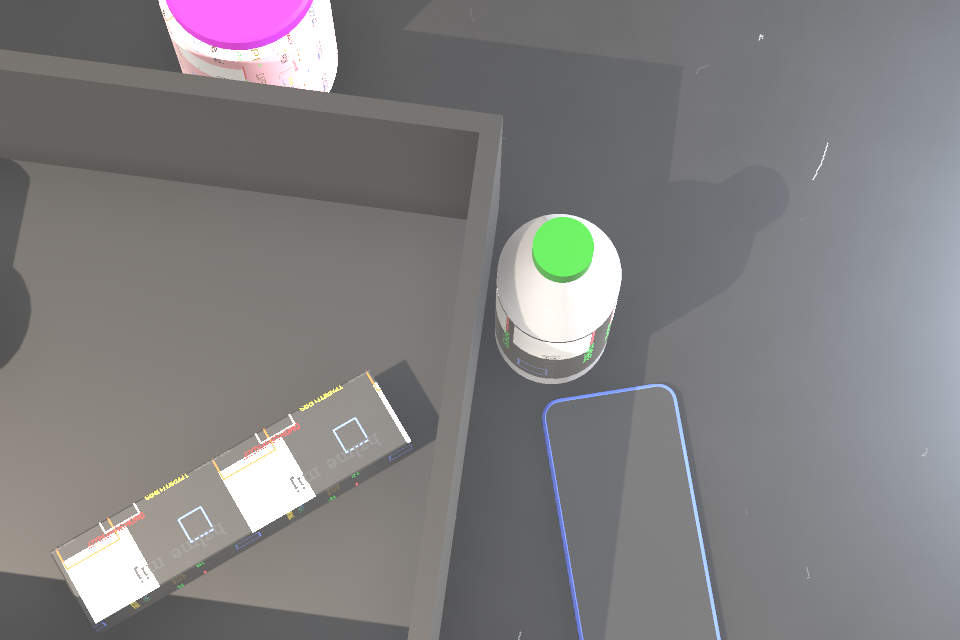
The distance from the camera to the bottle near [555, 297] comes out to 1.25 meters.
The box near [232, 502] sits 1.34 meters from the camera.
In this image, the depth of the spot at pixel [185, 277] is roughly 1.40 meters.
Taking depth into account, the bottle near [555, 297] and the spot at pixel [14, 181] are 0.35 meters apart.
By my estimate, the spot at pixel [790, 239] is 1.41 meters from the camera.
From the viewpoint of this photo, the spot at pixel [14, 181] is 1.41 meters away.
The spot at pixel [589, 398] sits 1.38 meters from the camera.
